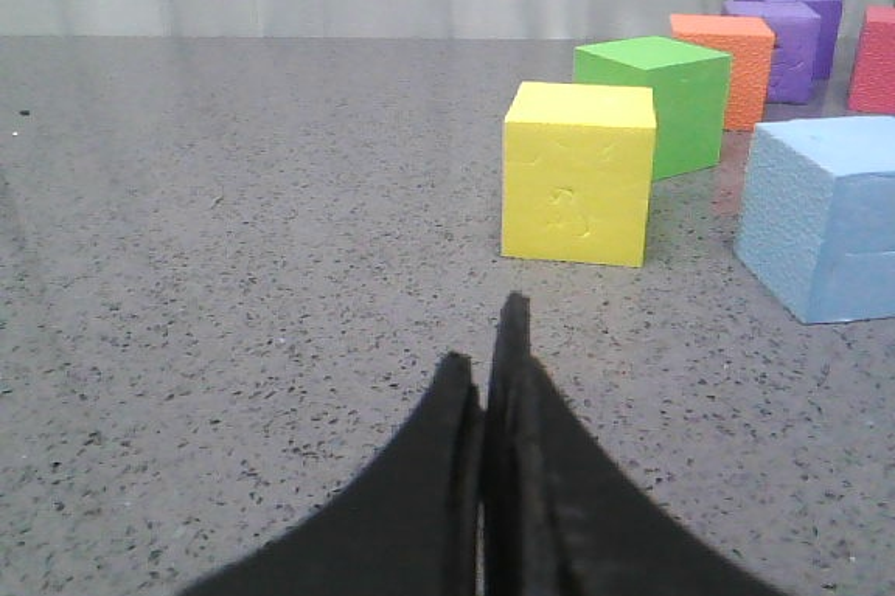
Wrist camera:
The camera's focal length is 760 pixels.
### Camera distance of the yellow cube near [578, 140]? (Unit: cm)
30.1 cm.

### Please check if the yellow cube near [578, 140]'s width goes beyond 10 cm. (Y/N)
N.

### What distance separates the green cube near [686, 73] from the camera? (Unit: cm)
39.1 cm.

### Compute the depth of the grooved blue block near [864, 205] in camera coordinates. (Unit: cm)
26.4 cm.

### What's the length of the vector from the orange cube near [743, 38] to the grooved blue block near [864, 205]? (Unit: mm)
224 mm.

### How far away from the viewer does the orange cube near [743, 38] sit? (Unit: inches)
18.1 in.

